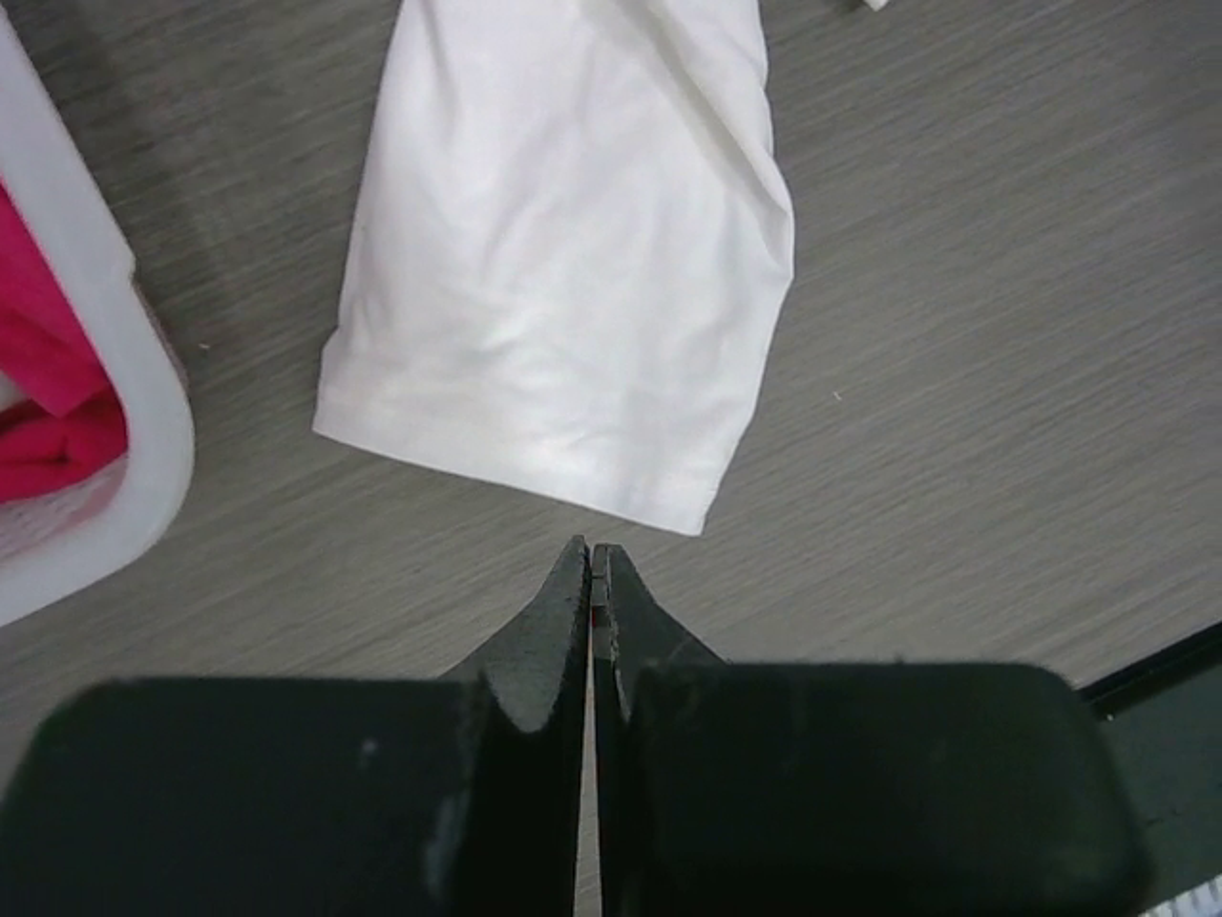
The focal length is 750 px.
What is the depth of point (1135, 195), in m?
0.308
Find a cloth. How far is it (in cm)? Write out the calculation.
Position in the image: (566, 281)
Edges: (361, 189), (788, 281)
Apparent size = √((788 - 361)² + (281 - 189)²) = 437 px
Actual size ≈ 15.6 cm
Distance from the camera = focal length · actual size / apparent size = 750 · 15.6 / 437 = 26.8 cm
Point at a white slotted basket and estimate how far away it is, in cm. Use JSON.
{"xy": [73, 535], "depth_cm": 17.7}
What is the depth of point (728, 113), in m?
0.264
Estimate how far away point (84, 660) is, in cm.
28.5
